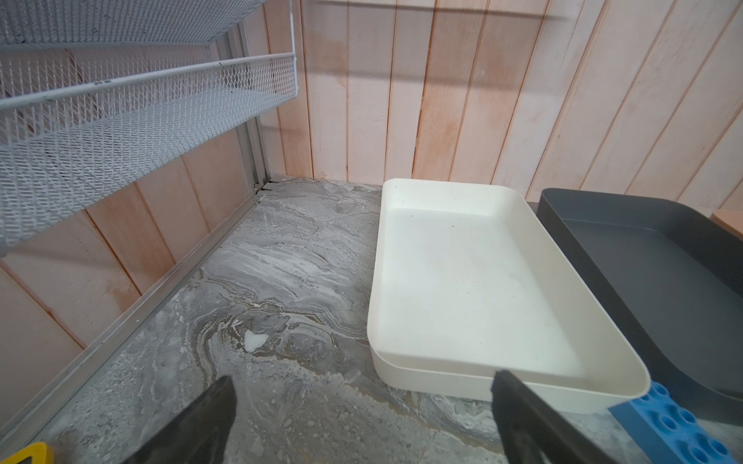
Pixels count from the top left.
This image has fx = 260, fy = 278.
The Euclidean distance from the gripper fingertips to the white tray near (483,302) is 20.3 centimetres.
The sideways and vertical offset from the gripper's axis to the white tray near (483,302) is 12.1 centimetres to the right and 8.0 centimetres down.
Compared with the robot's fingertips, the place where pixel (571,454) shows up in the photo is lower.
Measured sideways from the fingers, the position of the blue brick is 19.3 centimetres to the right.
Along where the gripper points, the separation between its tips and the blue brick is 3.7 centimetres.
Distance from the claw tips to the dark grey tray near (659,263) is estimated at 41.9 centimetres.
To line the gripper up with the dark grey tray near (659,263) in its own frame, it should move 35.9 centimetres to the right and 7.6 centimetres down.
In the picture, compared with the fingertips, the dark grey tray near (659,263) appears higher.
